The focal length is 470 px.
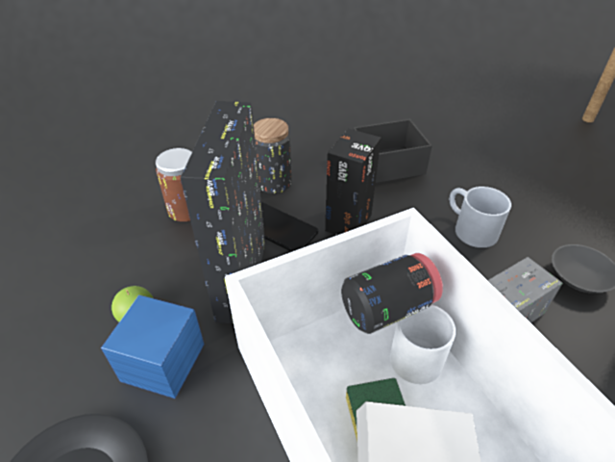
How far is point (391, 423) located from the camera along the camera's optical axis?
553mm

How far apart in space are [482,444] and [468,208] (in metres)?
0.401

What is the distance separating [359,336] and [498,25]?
1436 millimetres

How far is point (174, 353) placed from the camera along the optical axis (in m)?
0.634

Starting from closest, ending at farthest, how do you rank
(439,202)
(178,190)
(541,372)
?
1. (541,372)
2. (178,190)
3. (439,202)

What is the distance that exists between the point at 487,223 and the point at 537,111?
58.3 cm

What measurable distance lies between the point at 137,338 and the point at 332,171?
408mm

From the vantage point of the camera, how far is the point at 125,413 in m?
0.651

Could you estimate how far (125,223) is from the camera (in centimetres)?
93.0

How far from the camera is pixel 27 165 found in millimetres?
1074

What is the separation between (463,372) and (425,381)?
65 mm

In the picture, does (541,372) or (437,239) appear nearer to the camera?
(541,372)

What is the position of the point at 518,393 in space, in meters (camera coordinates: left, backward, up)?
(-0.271, -0.597, -0.208)

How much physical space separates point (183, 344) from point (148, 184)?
483 millimetres

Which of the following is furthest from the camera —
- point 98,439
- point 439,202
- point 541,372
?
point 439,202

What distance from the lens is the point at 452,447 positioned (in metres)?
0.553

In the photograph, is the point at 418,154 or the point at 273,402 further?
the point at 418,154

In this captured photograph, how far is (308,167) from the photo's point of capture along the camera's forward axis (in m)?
1.062

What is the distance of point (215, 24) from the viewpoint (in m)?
1.690

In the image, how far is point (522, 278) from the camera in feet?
2.367

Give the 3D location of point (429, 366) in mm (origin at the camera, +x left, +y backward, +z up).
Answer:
(-168, -643, -186)

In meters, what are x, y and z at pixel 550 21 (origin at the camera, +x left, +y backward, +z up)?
(-0.886, -1.699, 0.763)
